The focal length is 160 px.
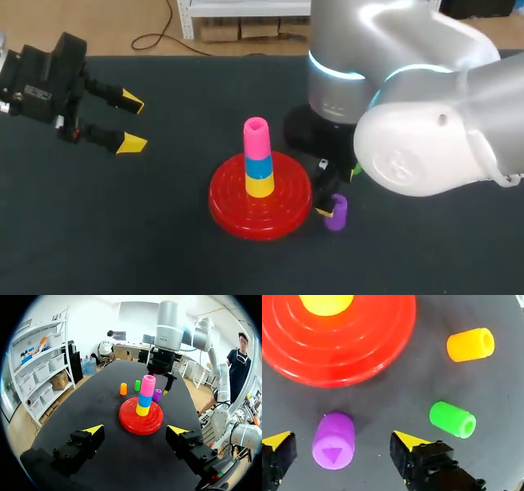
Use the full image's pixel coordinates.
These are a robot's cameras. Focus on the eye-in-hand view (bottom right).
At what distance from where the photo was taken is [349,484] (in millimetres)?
164

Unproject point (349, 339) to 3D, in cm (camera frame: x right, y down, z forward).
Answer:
(-3.4, -4.3, 12.1)

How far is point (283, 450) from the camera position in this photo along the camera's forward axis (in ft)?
0.24

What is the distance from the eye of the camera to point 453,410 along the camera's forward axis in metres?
0.15

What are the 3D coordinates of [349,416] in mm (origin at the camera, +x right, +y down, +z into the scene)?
(-43, 23, 152)

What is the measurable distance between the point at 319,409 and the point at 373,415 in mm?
54

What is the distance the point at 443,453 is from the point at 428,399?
0.322 feet

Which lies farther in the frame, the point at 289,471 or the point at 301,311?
the point at 289,471

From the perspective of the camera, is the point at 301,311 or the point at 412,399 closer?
the point at 301,311

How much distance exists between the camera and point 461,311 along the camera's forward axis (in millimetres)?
170

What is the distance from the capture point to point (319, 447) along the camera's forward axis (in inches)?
3.80

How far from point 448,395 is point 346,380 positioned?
116mm

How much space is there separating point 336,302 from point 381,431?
12.8 cm

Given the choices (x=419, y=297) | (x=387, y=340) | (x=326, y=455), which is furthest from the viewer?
(x=419, y=297)

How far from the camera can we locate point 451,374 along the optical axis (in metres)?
0.17

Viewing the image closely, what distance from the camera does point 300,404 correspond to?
0.14 metres

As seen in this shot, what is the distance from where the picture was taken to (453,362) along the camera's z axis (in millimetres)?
173

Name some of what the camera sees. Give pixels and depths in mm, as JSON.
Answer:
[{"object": "purple cylinder", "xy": [334, 440], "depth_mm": 98}, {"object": "green cylinder", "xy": [454, 419], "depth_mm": 140}, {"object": "orange cylinder", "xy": [470, 345], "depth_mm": 136}]
